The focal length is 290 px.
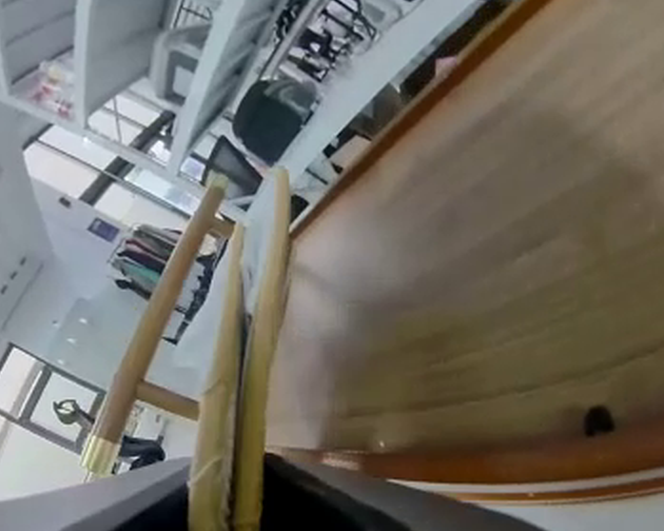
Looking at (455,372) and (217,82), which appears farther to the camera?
(217,82)

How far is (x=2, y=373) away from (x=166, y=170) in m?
4.00

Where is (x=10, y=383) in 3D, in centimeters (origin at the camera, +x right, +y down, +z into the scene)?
(-400.0, 137.8, 196.2)

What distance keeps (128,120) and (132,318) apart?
4.52 m

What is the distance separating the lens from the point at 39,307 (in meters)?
2.46

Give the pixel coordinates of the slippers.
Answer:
(252,379)

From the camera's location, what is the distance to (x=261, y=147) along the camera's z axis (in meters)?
1.16

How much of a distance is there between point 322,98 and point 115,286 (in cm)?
373.2

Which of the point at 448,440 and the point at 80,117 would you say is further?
the point at 80,117

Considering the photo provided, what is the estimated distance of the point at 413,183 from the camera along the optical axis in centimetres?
23.8

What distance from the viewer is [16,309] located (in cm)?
224.1

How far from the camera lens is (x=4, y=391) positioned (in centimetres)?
186.9

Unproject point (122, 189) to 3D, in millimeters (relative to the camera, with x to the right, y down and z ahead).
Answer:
(-3553, -1518, 4210)

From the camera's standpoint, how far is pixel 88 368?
2378mm

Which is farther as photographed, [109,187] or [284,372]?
[109,187]

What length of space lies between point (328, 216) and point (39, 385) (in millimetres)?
4411

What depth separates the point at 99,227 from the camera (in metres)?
3.46

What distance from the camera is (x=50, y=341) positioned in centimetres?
218.8
